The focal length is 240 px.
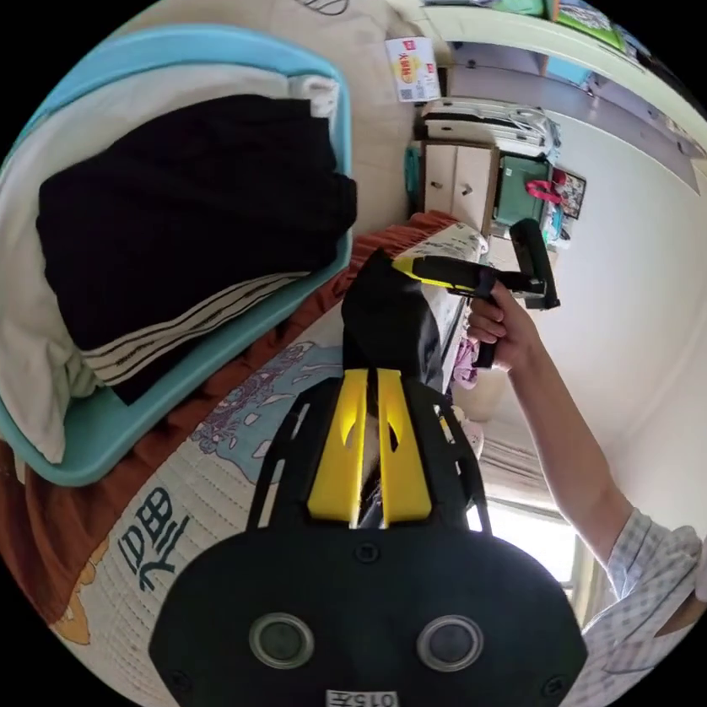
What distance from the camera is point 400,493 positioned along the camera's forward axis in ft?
0.20

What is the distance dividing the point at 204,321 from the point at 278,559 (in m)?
0.20

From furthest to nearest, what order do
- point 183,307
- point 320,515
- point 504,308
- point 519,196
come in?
1. point 519,196
2. point 504,308
3. point 183,307
4. point 320,515

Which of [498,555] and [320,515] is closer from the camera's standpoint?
[498,555]

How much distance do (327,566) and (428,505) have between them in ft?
0.11

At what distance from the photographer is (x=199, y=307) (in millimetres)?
178

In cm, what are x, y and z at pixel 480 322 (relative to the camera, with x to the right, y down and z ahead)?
(14.2, -3.6, 24.0)

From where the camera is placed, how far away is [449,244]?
75.5 centimetres

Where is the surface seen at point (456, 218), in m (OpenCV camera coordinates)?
(0.524, -0.713, 1.049)

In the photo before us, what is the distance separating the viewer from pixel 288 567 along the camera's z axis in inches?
1.56

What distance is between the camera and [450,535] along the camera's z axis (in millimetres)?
44

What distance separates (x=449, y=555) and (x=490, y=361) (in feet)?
0.83

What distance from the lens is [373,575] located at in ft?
0.12

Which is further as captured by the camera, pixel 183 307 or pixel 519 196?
pixel 519 196

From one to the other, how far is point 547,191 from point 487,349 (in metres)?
1.37

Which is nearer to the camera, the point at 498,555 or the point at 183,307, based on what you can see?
the point at 498,555

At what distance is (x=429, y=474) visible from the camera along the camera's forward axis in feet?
0.21

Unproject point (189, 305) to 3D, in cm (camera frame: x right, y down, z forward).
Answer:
(-13.5, -4.0, 16.7)

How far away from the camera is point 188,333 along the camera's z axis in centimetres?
17.9

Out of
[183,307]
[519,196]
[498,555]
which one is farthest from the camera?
[519,196]

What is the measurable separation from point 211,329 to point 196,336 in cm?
1.6

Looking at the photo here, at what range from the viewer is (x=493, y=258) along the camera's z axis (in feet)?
4.12
